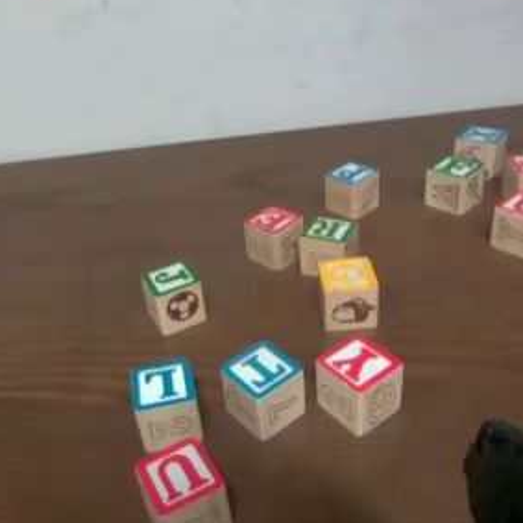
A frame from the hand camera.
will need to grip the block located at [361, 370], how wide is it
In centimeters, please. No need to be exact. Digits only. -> 4
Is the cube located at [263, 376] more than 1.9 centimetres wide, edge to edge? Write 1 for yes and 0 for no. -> 1
